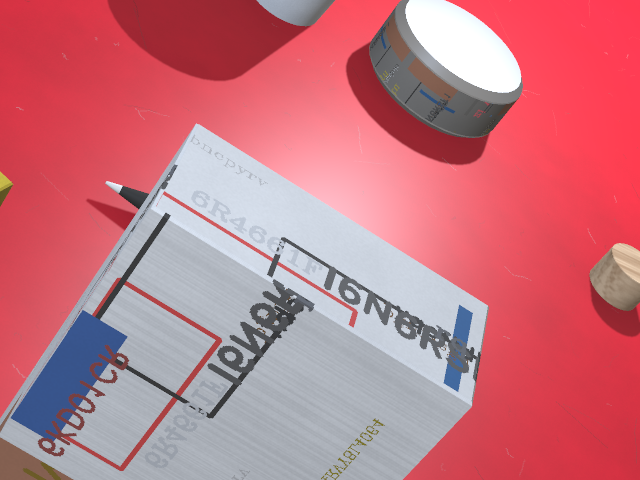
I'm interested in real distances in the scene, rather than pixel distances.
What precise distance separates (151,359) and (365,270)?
58mm

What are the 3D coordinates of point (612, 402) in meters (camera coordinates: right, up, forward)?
(0.142, -0.079, 0.742)

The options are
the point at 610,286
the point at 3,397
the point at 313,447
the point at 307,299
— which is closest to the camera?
the point at 307,299

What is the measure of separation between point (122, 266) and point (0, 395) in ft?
0.624

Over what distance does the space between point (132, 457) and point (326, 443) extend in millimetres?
53

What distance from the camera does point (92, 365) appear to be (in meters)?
0.383

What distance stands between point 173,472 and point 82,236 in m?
0.236

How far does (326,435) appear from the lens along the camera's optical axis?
38.1 centimetres

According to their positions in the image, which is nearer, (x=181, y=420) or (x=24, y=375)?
(x=181, y=420)

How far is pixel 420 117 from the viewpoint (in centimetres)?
82.6

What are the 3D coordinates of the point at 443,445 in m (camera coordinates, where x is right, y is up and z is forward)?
(0.053, -0.087, 0.649)

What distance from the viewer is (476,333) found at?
1.273 feet

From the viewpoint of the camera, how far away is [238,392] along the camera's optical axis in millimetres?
379

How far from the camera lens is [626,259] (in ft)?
2.641

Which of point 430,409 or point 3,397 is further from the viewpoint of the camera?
point 3,397

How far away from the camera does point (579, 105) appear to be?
3.131 feet

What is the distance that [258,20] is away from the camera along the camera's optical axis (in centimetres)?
81.4
